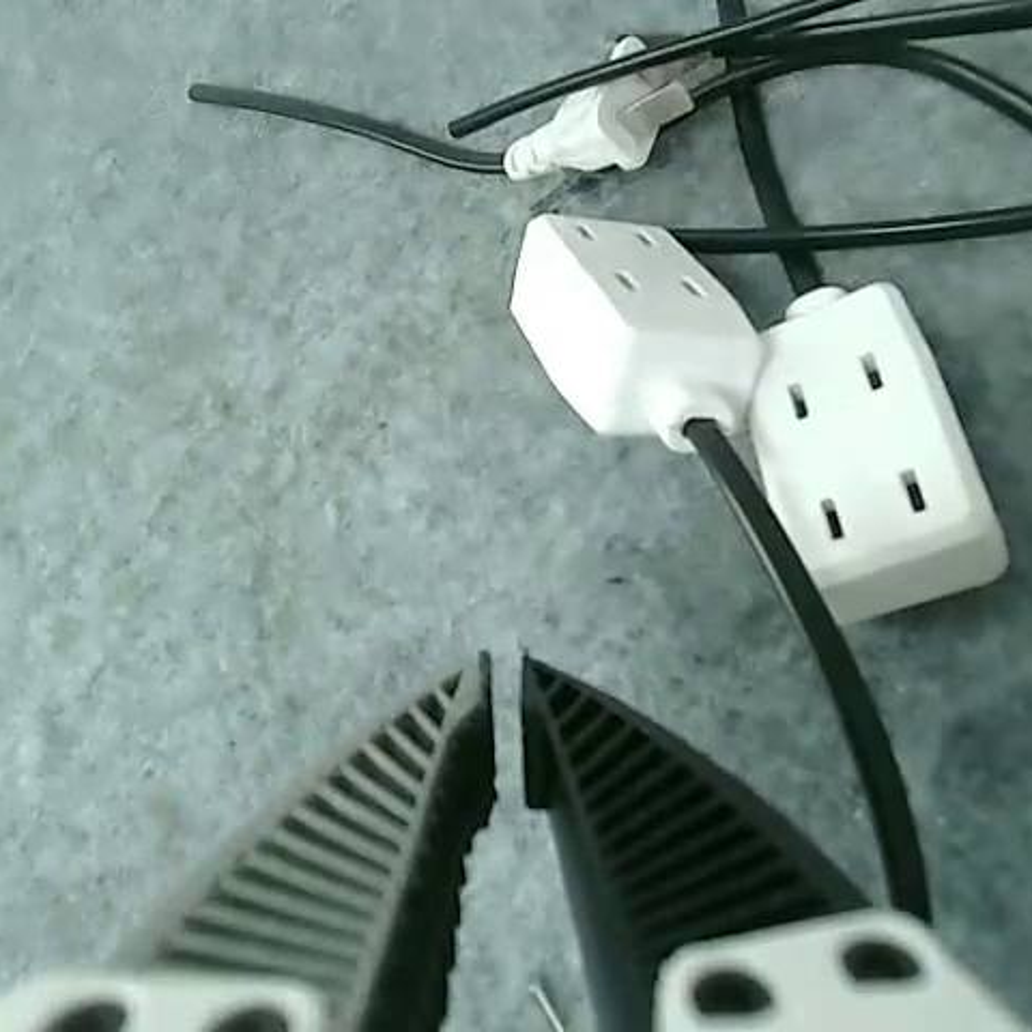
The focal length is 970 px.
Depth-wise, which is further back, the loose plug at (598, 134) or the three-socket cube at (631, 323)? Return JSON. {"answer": "loose plug"}
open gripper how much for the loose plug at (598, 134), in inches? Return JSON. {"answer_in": 0.6}
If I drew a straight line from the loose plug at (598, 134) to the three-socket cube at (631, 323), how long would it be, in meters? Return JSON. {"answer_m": 0.061}
